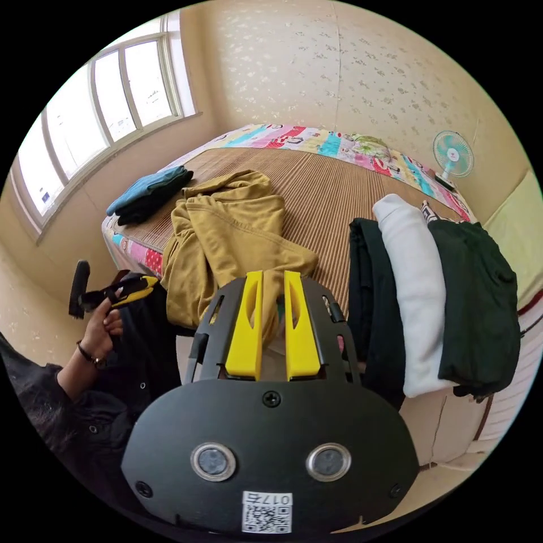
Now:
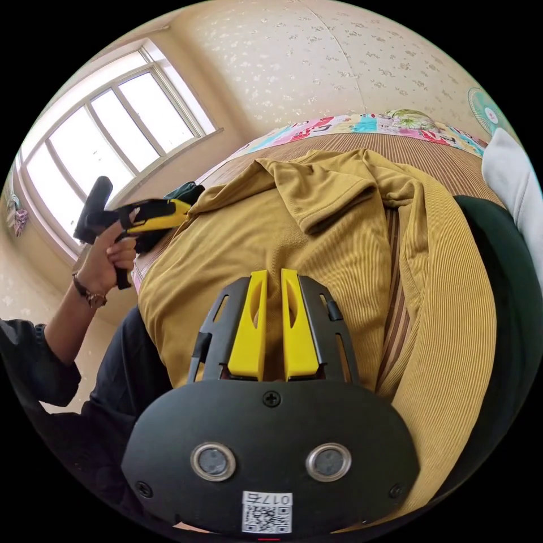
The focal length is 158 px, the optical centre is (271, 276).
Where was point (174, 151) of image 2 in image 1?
[152, 127]
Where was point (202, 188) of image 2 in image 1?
[192, 174]
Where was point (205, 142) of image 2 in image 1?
[182, 123]
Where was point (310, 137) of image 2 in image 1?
[284, 149]
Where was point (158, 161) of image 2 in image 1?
[134, 133]
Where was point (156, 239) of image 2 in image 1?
[151, 212]
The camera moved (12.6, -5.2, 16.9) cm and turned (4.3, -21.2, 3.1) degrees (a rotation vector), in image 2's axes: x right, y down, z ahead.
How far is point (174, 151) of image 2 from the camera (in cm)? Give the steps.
In image 1: (152, 127)
Lens distortion: too large to triangulate
Depth by eye ~ 99.3 cm
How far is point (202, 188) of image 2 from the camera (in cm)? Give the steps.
In image 1: (192, 174)
Lens distortion: too large to triangulate
Depth by eye ~ 51.5 cm
